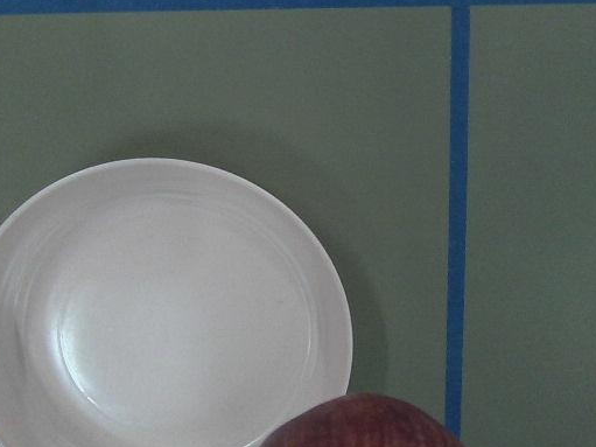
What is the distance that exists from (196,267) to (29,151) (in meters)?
0.108

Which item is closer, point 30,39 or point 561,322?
point 30,39

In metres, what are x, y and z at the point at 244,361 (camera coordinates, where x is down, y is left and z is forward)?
(0.080, 0.031, 0.315)

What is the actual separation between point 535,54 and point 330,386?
21.8cm

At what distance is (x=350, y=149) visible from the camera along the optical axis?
0.301 meters

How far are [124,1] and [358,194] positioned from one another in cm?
15.9

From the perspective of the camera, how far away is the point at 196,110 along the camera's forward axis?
296mm

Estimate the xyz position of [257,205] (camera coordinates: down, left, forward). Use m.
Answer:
(-0.009, 0.021, 0.286)

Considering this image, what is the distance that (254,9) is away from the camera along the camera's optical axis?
28.8 centimetres

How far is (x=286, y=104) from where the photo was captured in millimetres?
296

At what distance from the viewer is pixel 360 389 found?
326 millimetres

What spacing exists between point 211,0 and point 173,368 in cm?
20.3

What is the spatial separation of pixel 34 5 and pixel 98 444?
24.3 cm

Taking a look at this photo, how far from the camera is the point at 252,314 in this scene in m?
0.310

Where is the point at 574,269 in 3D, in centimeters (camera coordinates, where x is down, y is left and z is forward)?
(2.7, -16.5, 31.6)

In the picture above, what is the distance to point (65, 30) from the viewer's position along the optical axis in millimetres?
288

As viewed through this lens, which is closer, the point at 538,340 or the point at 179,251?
the point at 179,251

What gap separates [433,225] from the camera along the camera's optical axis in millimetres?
310

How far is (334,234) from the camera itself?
0.309 m

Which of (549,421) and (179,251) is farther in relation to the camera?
(549,421)

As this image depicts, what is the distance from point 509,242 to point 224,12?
204 millimetres
